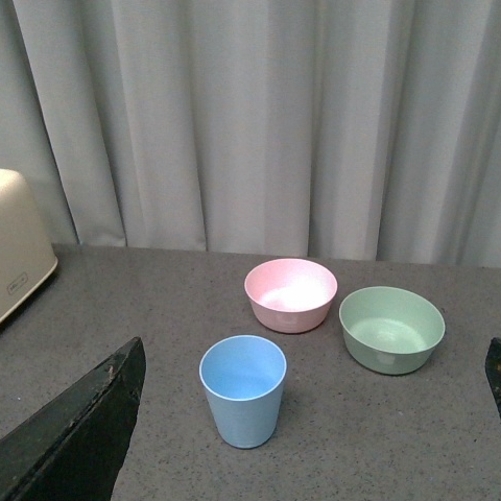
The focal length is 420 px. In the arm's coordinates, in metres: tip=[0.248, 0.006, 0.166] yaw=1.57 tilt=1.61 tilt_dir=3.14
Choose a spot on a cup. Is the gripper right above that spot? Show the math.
Cup: pixel (243, 370)
Going straight down, the gripper lands: below the picture
Error right in the picture ≈ -0.043 m
Error up in the picture ≈ 0.232 m
Picture right, in the arm's axes = (cos(yaw), sin(yaw)) = (cos(1.57), sin(1.57)) = (0.001, 1.000)
Picture up, in the arm's axes = (-sin(yaw), cos(yaw)) = (-1.000, 0.001)
Move = error right × picture right + error up × picture up = -0.043 × (0.001, 1.000) + 0.232 × (-1.000, 0.001) = (-0.232, -0.043) m
Goal = tip + move = (0.248, 0.006) + (-0.232, -0.043) = (0.016, -0.037) m
Distance to move = √((-0.232)² + (-0.043)²) = 0.236 m
Lined up (within 0.02 m)? 0.236 ≥ 0.02, so no
